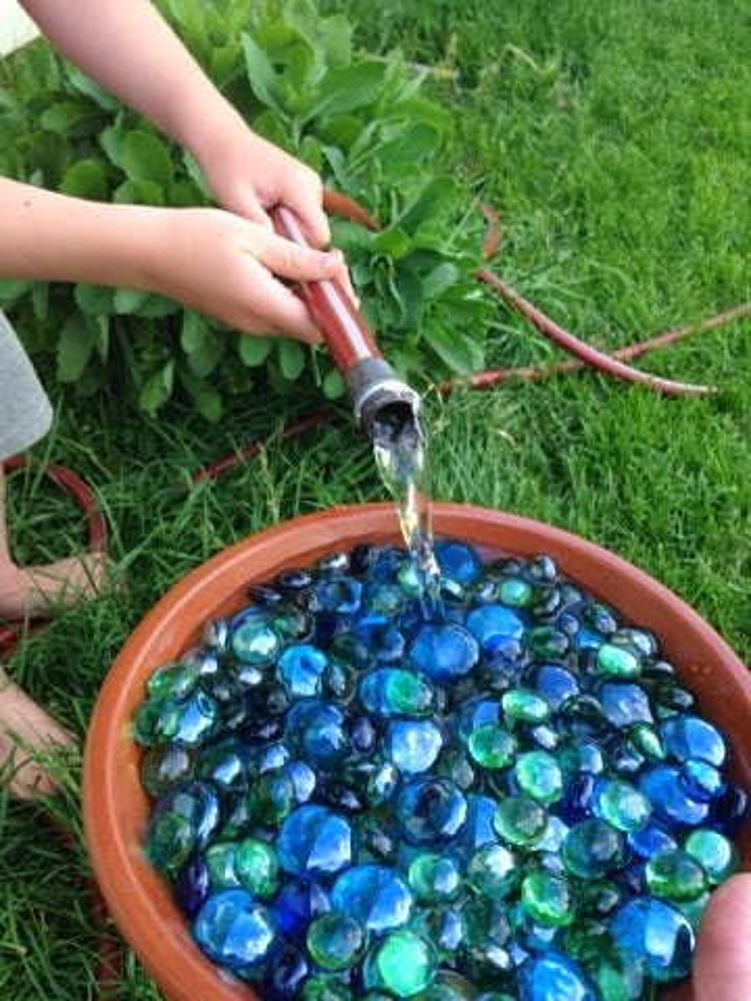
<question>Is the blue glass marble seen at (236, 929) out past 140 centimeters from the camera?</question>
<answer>No.</answer>
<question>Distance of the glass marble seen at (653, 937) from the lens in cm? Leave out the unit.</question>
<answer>63.9</answer>
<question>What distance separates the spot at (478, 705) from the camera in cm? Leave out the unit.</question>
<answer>71.3</answer>
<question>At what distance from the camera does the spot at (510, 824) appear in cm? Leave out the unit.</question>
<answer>67.5</answer>
